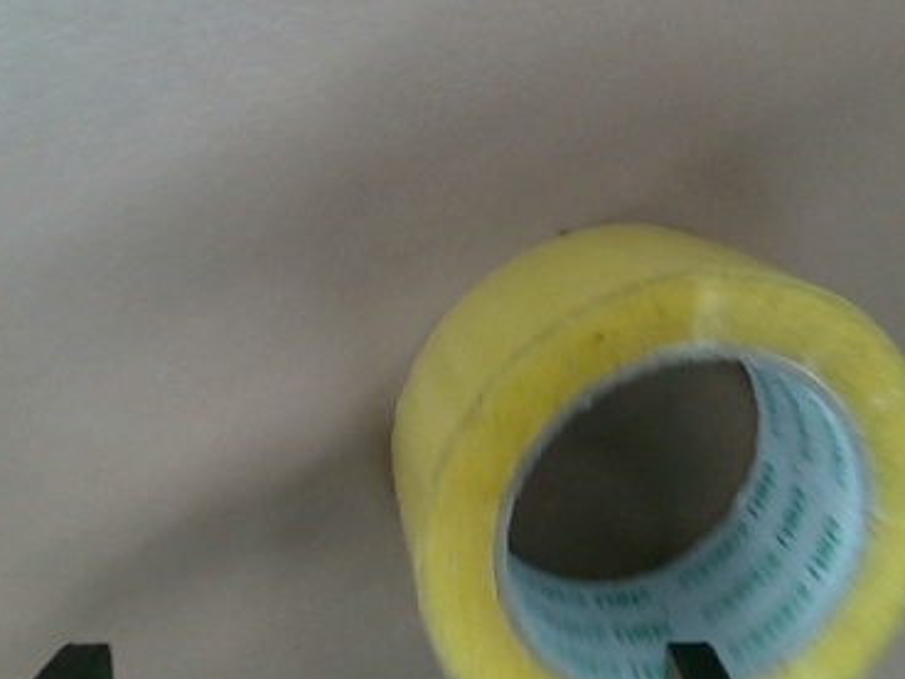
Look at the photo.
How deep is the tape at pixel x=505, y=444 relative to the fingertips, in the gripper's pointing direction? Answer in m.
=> 0.008 meters
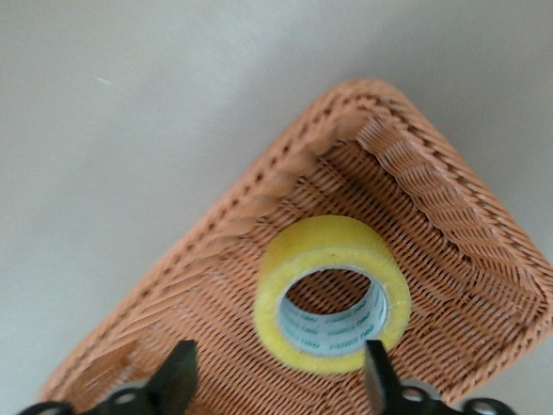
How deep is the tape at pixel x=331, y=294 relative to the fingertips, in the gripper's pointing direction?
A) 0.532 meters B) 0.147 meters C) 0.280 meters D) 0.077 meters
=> B)
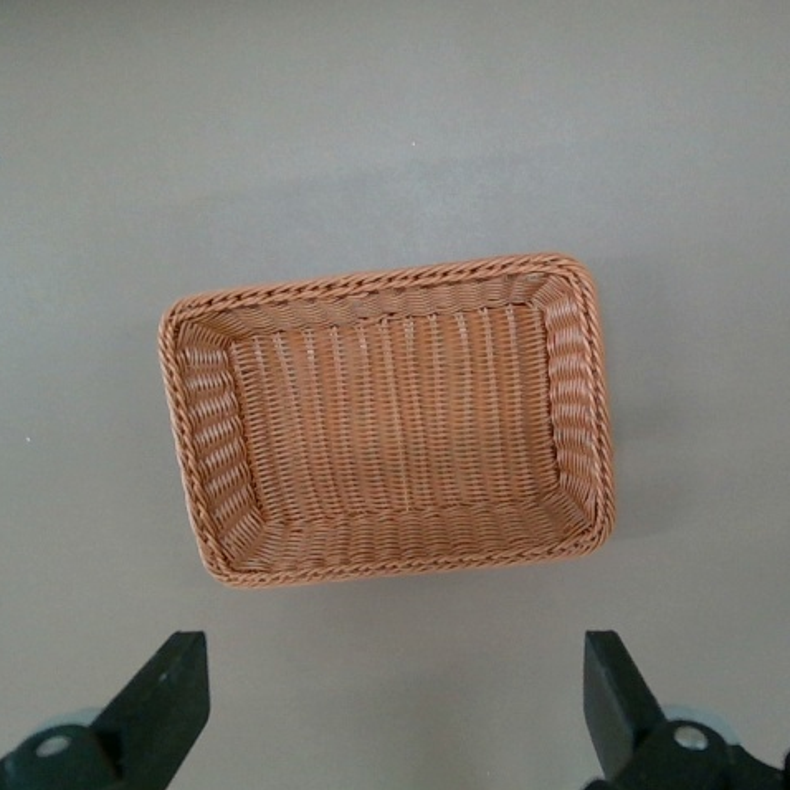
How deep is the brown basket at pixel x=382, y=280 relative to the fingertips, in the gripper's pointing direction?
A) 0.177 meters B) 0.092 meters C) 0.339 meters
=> C)
